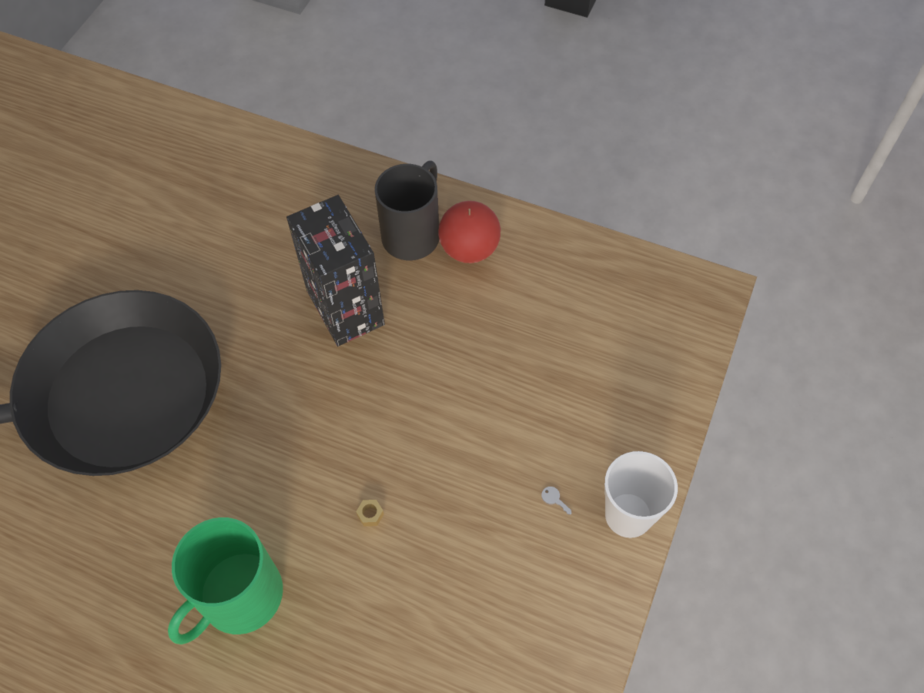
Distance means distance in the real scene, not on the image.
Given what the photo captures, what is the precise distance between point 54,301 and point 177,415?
24.1cm

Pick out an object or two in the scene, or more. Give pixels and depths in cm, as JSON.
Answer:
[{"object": "mug", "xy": [408, 195], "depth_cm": 124.3}, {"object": "nut", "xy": [367, 506], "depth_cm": 107.4}]

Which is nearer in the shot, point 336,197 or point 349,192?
point 336,197

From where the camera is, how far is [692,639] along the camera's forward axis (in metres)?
1.787

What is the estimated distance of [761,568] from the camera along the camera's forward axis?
185.1 cm

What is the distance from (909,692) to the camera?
1.738 m

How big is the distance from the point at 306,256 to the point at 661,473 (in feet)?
1.477

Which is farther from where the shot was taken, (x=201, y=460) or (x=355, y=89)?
(x=355, y=89)

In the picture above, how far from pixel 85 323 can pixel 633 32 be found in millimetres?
1833

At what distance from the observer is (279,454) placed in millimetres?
1113

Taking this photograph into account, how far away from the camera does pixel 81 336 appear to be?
1177mm

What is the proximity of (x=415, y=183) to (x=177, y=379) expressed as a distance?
1.241ft

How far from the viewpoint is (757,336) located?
2100 mm

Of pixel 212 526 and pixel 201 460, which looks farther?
pixel 201 460

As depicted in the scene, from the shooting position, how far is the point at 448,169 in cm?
233.3

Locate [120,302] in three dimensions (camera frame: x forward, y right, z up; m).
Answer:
(1.176, -0.414, 0.053)

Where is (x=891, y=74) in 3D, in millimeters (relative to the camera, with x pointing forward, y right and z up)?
(2472, 1094, 694)

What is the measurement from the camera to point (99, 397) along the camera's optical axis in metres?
1.147
